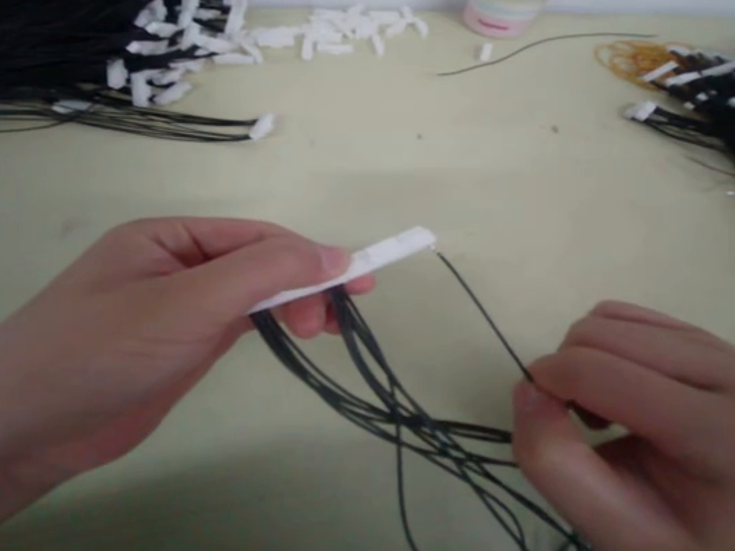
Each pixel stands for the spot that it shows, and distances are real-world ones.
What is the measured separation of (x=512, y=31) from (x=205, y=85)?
307 mm

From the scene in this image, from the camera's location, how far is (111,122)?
28.4 cm

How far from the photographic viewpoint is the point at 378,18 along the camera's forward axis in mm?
366

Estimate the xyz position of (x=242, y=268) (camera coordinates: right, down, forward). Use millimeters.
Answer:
(-32, -3, 118)

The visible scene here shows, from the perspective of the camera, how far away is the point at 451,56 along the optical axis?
35.5 cm

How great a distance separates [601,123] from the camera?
0.340m

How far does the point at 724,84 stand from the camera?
34.9 centimetres

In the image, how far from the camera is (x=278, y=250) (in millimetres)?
122

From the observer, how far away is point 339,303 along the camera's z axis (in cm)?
14.1

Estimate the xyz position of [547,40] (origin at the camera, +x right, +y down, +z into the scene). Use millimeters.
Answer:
(190, -323, 386)

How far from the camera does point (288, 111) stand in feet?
1.036

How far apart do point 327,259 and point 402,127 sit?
242mm

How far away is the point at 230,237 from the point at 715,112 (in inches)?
17.42

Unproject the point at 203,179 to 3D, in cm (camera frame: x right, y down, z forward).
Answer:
(-10.9, -8.4, 28.4)

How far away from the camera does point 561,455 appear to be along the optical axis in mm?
132
